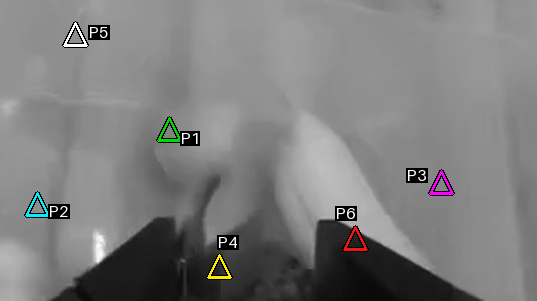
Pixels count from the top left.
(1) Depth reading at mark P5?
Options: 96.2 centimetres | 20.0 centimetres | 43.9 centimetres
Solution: 20.0 centimetres
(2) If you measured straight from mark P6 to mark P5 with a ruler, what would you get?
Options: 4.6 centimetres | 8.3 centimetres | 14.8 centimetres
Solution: 14.8 centimetres
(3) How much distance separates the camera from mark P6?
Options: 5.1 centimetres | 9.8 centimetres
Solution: 9.8 centimetres
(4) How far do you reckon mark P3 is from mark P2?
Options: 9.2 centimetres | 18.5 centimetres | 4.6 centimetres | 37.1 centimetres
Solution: 18.5 centimetres
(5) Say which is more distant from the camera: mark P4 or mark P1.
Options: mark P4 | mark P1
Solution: mark P1
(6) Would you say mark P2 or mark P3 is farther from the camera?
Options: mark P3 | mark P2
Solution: mark P3
